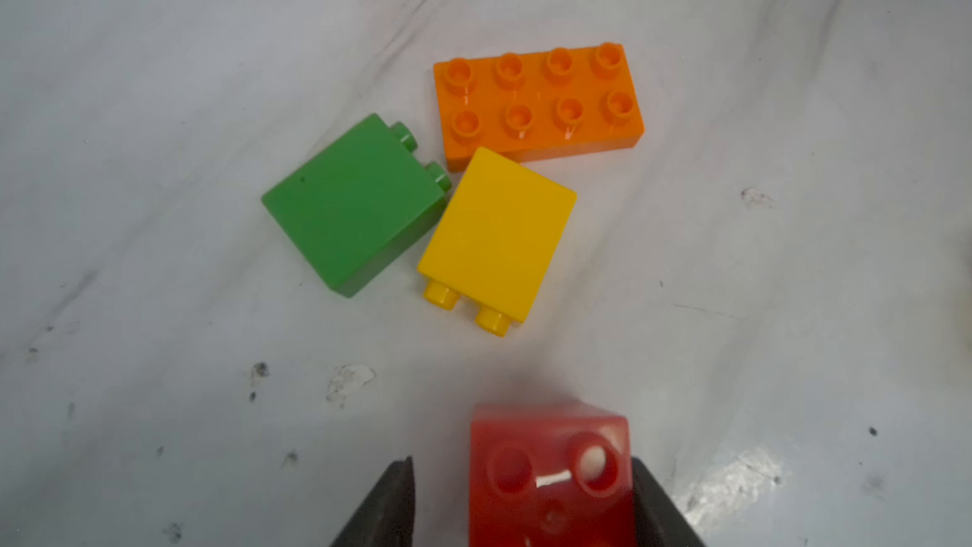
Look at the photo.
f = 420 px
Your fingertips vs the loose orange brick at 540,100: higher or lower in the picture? Lower.
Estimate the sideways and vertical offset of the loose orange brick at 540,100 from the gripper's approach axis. 7 millimeters to the right and 66 millimeters up.
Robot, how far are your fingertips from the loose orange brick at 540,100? 100 millimeters.
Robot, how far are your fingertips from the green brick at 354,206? 76 millimeters.
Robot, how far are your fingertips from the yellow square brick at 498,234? 57 millimeters.
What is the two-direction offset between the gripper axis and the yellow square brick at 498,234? 5 millimeters to the left and 39 millimeters up.
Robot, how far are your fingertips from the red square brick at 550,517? 17 millimeters.
